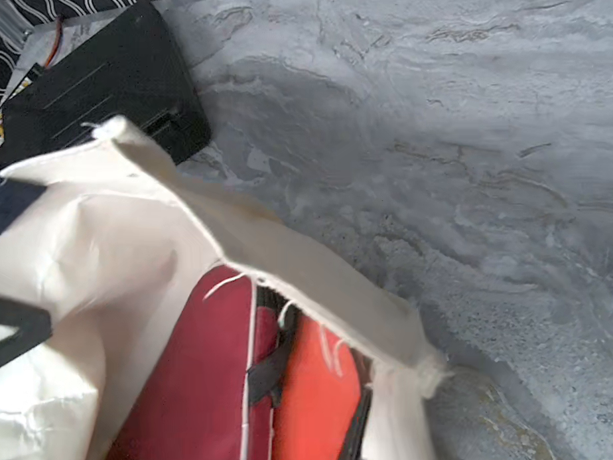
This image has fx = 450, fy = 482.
The distance from the camera to the maroon case at (202,417) is 277 millimeters.
In camera coordinates, the spot at pixel (389,224) has a depth of 389 millimeters.
The image puts the spot at pixel (515,75) at a depth of 414 millimeters.
In this image, the depth of the spot at pixel (23,356) is roughly 219 millimeters.
Looking through the camera, the spot at pixel (108,263) is about 252 millimeters away.
